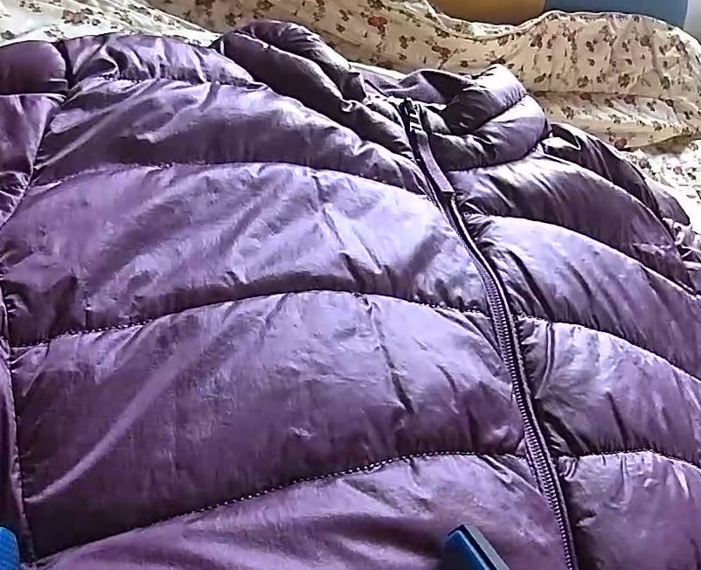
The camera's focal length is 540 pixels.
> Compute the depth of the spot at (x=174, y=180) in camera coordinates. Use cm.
16.5 cm.
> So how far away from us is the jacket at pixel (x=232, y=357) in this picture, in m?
0.128 m.
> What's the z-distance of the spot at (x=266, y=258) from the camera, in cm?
15.8 cm.
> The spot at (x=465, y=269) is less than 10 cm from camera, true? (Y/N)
N.
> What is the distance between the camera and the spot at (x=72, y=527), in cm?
8.9 cm.
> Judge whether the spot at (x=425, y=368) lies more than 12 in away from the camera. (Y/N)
N.
